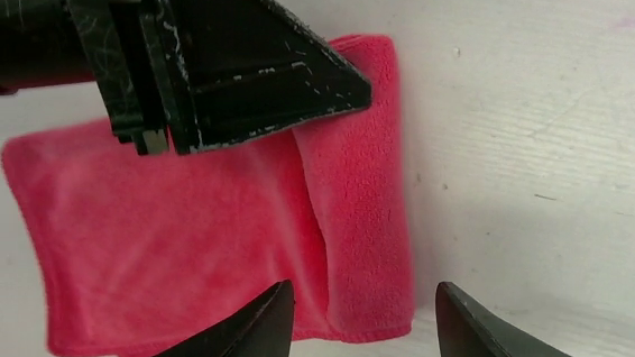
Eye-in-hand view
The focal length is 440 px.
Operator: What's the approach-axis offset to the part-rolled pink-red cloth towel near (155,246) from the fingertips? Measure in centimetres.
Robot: 8.3 centimetres.
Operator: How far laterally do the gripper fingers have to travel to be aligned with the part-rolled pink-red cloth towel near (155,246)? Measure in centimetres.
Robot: 12.6 centimetres left.
